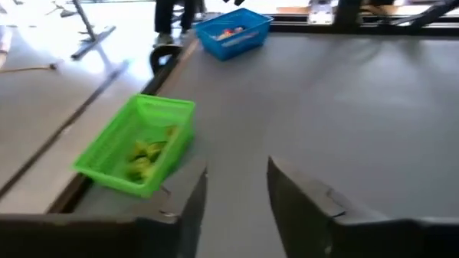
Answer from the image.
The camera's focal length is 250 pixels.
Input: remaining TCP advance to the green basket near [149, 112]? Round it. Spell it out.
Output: thirty centimetres
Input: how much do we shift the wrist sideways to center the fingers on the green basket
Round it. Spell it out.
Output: left: twelve centimetres
